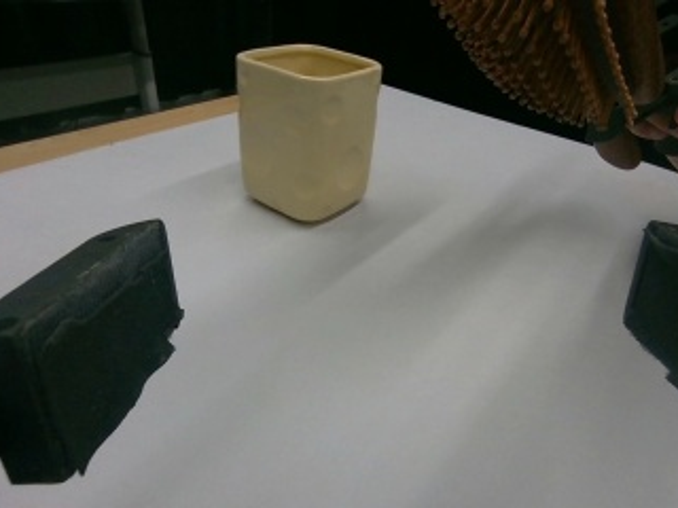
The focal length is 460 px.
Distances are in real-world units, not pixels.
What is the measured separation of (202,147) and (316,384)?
306 mm

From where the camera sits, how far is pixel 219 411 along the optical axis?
8.47 inches

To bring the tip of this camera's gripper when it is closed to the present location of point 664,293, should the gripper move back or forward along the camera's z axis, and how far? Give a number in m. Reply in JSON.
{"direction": "back", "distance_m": 0.035}

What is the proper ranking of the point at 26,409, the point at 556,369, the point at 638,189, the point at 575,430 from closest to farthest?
the point at 26,409
the point at 575,430
the point at 556,369
the point at 638,189

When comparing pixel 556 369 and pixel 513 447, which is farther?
pixel 556 369

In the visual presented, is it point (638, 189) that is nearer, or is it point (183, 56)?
point (638, 189)

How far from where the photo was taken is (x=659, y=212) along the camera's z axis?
41.8cm

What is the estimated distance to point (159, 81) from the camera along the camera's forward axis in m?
2.250

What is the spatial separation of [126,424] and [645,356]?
11.08 inches

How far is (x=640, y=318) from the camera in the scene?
8.1cm

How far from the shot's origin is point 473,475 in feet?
0.643

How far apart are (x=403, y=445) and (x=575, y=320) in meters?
0.151

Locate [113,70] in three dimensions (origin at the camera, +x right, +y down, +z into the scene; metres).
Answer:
(-0.784, -0.640, 1.655)

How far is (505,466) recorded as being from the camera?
20.0 cm

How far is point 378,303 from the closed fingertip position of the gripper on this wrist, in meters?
0.177

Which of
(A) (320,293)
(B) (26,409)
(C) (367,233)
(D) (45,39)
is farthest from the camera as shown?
(D) (45,39)

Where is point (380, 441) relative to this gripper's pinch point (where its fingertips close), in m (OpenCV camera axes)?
(0.001, 0.083, 0.097)

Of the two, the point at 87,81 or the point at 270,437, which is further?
the point at 87,81

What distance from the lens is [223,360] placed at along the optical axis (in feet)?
0.788

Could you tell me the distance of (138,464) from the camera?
193 mm

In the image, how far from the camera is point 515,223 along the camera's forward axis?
380mm

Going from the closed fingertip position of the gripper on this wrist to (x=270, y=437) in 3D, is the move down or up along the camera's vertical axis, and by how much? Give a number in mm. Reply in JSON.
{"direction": "down", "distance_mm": 79}

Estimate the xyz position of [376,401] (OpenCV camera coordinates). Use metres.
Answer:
(0.019, 0.072, 0.225)

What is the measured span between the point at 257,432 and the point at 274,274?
0.379ft

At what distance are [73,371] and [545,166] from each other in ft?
1.661

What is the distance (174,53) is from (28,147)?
2013 mm

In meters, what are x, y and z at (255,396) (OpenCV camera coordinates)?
(-0.040, 0.069, 0.224)
